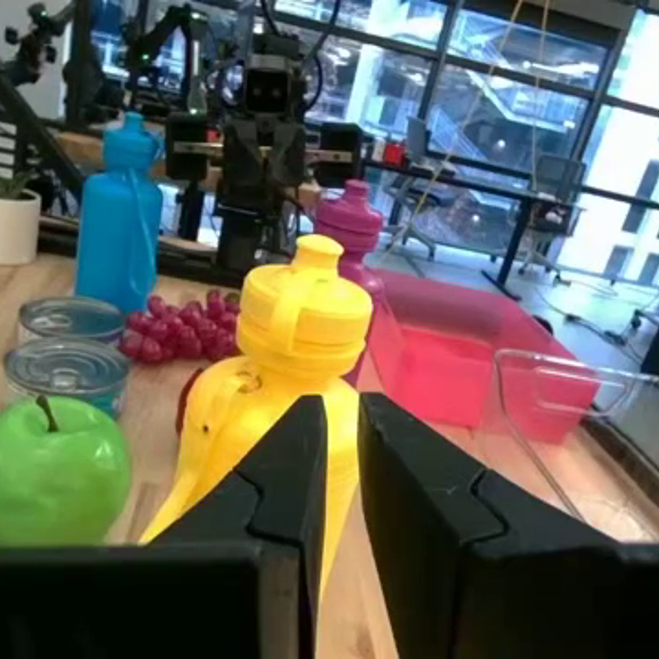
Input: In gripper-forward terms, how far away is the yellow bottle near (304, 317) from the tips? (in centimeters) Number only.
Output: 8.7
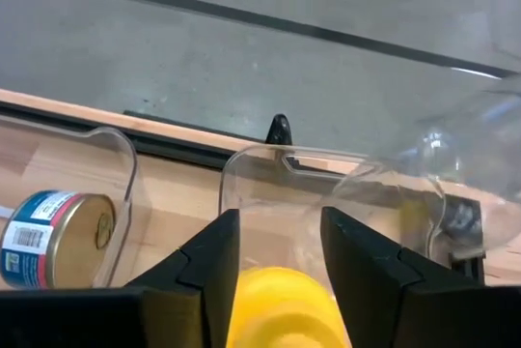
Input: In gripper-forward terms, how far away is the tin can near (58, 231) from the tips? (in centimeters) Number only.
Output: 9.1
